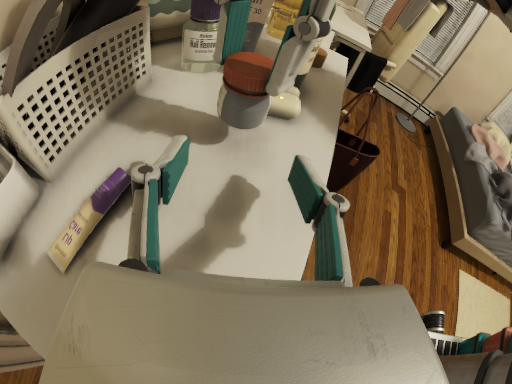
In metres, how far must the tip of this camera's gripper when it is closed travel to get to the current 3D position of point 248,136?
0.095

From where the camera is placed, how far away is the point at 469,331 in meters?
0.977

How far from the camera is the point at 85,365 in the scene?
26 millimetres

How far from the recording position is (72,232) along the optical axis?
0.150 meters

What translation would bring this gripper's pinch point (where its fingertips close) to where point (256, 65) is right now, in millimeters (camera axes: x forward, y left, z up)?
(0, -11, 85)

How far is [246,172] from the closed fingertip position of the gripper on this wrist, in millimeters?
59

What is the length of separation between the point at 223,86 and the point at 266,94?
39mm

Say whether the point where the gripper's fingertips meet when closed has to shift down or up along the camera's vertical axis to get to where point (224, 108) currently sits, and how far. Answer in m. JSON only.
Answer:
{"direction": "up", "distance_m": 0.055}

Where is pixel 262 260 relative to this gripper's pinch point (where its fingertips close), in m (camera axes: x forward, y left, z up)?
(0.019, -0.016, -0.075)

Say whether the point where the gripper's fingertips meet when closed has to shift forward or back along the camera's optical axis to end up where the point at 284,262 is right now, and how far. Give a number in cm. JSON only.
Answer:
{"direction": "forward", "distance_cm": 2.2}

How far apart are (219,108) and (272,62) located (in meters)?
0.063

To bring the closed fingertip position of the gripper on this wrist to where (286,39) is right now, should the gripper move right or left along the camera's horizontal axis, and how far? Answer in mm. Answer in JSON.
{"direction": "right", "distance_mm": 31}

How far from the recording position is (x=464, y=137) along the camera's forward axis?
1385 mm

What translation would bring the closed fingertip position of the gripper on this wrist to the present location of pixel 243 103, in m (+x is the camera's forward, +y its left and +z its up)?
(0.012, 0.000, 0.055)

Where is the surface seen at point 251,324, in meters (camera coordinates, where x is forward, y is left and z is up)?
(0.044, 0.001, -0.028)

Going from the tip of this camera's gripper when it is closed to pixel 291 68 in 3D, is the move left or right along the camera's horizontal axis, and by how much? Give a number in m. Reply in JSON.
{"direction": "right", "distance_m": 0.036}

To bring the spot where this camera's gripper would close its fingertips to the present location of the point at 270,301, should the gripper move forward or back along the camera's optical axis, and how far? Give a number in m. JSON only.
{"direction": "back", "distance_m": 0.121}

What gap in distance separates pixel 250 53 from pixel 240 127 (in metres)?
0.069

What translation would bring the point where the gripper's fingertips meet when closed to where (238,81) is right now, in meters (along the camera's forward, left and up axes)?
(-0.006, 0.003, 0.067)

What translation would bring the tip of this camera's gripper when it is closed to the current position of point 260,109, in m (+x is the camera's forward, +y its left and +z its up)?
(0.021, -0.015, 0.053)
